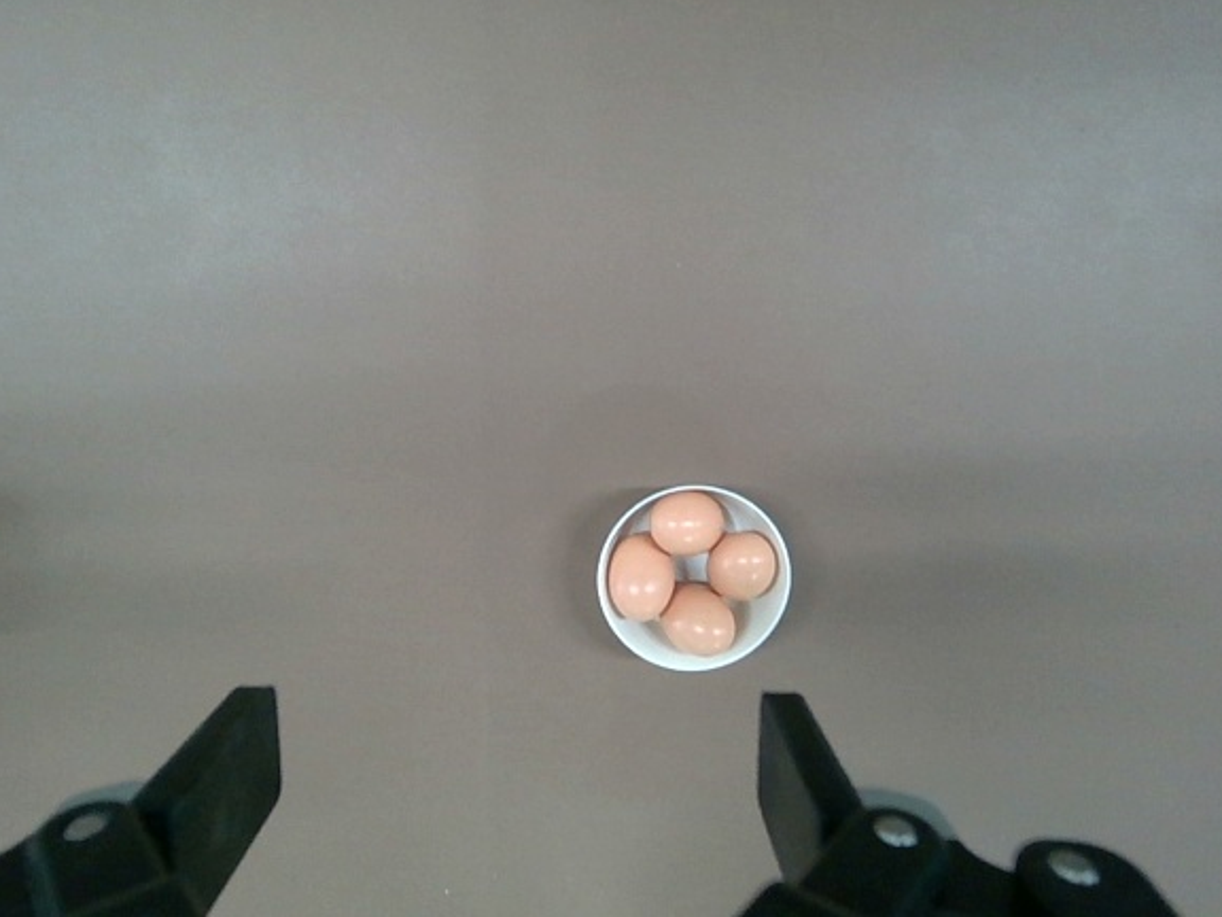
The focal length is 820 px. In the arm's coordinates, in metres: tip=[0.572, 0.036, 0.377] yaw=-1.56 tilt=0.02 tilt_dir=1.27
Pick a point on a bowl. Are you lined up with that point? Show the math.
Bowl: at (694, 578)
Going straight down, the gripper lands at: (567, 438)
Error right in the picture ≈ 0.082 m
Error up in the picture ≈ -0.090 m
Picture right, in the arm's axes = (cos(yaw), sin(yaw)) = (cos(-1.56), sin(-1.56)) = (0.011, -1.000)
Picture up, in the arm's axes = (-sin(yaw), cos(yaw)) = (1.000, 0.011)
Move = error right * picture right + error up * picture up = 0.082 * (0.011, -1.000) + (-0.090) * (1.000, 0.011) = (-0.089, -0.083) m
New position = tip + move = (0.572, 0.036) + (-0.089, -0.083) = (0.483, -0.047) m
Distance to move = sqrt((-0.089)^2 + (-0.083)^2) = 0.122 m
Lined up (within 0.02 m)? 0.122 >= 0.02, so no
